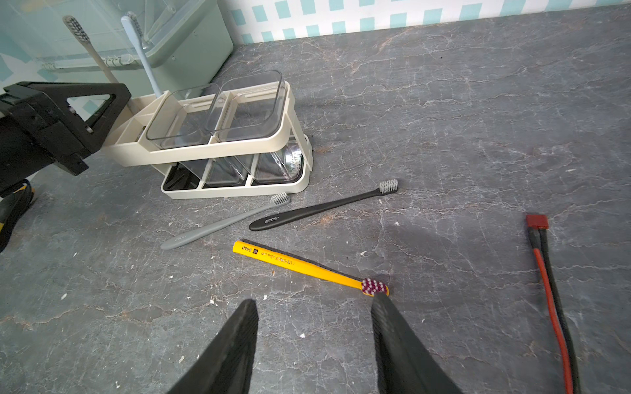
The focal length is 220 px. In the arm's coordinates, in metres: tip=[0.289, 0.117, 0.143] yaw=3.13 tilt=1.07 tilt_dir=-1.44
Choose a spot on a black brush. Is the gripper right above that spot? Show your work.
Black brush: pixel (283, 218)
Where the gripper would land: (346, 334)
Gap right in the picture: about -0.066 m
Gap up in the picture: about 0.114 m
Picture right, in the arm's axes = (cos(yaw), sin(yaw)) = (cos(3.13), sin(3.13)) = (-1.000, 0.012)
Picture up, in the arm's axes = (-sin(yaw), cos(yaw)) = (-0.012, -1.000)
Move = gap right * picture right + gap up * picture up = -0.066 * (-1.000, 0.012) + 0.114 * (-0.012, -1.000) = (0.065, -0.115) m
Target = tip + move = (0.289, 0.117) + (0.065, -0.115) = (0.354, 0.002) m
Length of the move = sqrt(0.065^2 + (-0.115)^2) = 0.132 m
Lined up (within 0.02 m)? 0.132 >= 0.02, so no
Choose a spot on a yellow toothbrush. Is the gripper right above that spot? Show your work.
Yellow toothbrush: pixel (351, 282)
Where the gripper would land: (346, 334)
Gap right in the picture: about 0.010 m
Gap up in the picture: about 0.041 m
Picture right, in the arm's axes = (cos(yaw), sin(yaw)) = (cos(3.13), sin(3.13)) = (-1.000, 0.012)
Picture up, in the arm's axes = (-sin(yaw), cos(yaw)) = (-0.012, -1.000)
Move = gap right * picture right + gap up * picture up = 0.010 * (-1.000, 0.012) + 0.041 * (-0.012, -1.000) = (-0.010, -0.041) m
Target = tip + move = (0.289, 0.117) + (-0.010, -0.041) = (0.279, 0.076) m
Length of the move = sqrt((-0.010)^2 + (-0.041)^2) = 0.042 m
Lined up (within 0.02 m)? 0.042 >= 0.02, so no
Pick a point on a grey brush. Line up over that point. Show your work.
Grey brush: pixel (279, 199)
Where the gripper would land: (346, 334)
Gap right in the picture: about -0.072 m
Gap up in the picture: about 0.136 m
Picture right, in the arm's axes = (cos(yaw), sin(yaw)) = (cos(3.13), sin(3.13)) = (-1.000, 0.012)
Picture up, in the arm's axes = (-sin(yaw), cos(yaw)) = (-0.012, -1.000)
Move = gap right * picture right + gap up * picture up = -0.072 * (-1.000, 0.012) + 0.136 * (-0.012, -1.000) = (0.070, -0.137) m
Target = tip + move = (0.289, 0.117) + (0.070, -0.137) = (0.359, -0.020) m
Length of the move = sqrt(0.070^2 + (-0.137)^2) = 0.154 m
Lined up already (within 0.02 m)? 0.154 >= 0.02, so no
